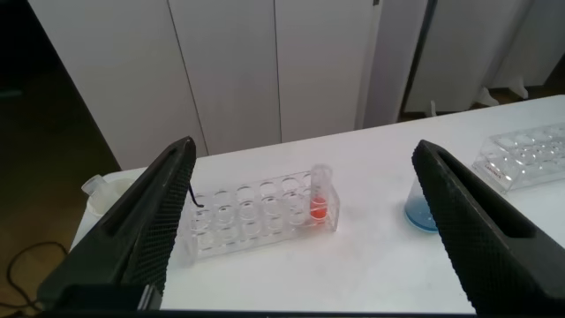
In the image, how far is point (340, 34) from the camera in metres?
1.04

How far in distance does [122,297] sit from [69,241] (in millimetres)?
1669

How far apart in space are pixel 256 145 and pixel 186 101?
43.8cm

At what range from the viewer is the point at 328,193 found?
1.349ft

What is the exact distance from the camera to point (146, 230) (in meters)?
0.08

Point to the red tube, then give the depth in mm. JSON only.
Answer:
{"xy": [319, 199], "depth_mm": 414}

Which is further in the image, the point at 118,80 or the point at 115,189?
the point at 118,80

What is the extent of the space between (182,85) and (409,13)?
0.97 m

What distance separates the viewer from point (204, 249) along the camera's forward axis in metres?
0.43

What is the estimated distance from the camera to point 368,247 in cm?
44.0

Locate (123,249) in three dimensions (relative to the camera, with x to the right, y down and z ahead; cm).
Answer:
(-3.8, 2.2, 6.9)

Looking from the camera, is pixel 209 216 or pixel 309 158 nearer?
pixel 209 216

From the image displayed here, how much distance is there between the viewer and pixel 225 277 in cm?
41.5

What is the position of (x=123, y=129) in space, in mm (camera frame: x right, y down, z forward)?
(-638, -118, 1177)

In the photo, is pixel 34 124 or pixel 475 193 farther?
pixel 34 124

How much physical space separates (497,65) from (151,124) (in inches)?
82.43

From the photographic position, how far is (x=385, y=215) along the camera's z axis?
1.581ft

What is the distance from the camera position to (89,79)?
1.01 metres
